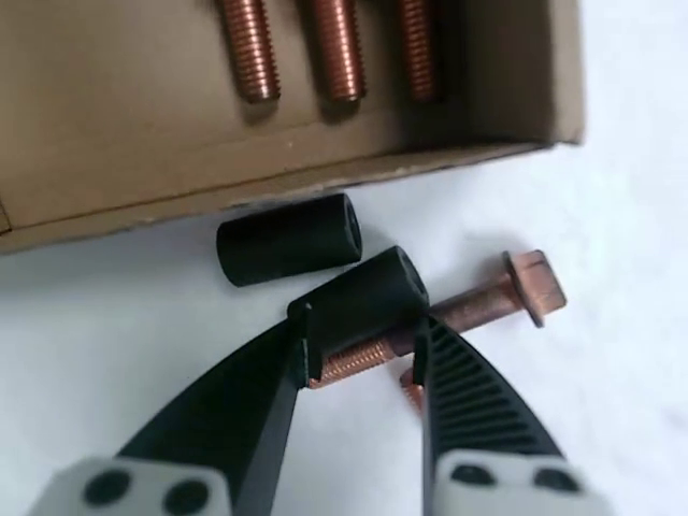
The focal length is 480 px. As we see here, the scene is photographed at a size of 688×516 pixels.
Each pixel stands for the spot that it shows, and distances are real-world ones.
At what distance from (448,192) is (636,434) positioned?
0.090 meters

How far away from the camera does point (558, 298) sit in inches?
4.60

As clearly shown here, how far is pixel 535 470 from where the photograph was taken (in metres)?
0.078

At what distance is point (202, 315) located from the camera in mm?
144

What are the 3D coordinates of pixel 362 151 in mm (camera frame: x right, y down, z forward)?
(2, -27, 124)

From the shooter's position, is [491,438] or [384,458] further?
[384,458]

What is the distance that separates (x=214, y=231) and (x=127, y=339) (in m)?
0.046

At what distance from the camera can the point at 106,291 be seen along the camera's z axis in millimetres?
144

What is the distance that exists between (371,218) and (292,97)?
36 mm

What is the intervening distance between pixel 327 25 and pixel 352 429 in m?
0.113

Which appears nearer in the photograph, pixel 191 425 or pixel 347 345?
pixel 191 425

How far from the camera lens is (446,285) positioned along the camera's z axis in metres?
0.131

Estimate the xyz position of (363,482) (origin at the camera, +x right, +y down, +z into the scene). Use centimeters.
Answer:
(0.3, 7.2, 15.6)

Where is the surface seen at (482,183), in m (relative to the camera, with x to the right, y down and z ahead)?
(0.032, -0.019, 0.120)

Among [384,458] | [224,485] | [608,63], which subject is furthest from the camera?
[384,458]

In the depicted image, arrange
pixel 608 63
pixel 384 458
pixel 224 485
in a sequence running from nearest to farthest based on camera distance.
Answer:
pixel 224 485 → pixel 608 63 → pixel 384 458

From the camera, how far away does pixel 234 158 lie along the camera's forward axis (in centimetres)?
12.8

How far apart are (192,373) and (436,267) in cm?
8.2

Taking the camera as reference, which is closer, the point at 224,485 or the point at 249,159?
the point at 224,485

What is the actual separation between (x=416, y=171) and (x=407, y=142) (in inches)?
1.73

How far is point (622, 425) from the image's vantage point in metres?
0.139

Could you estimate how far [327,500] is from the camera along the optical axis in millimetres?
160

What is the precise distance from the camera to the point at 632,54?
10.6cm
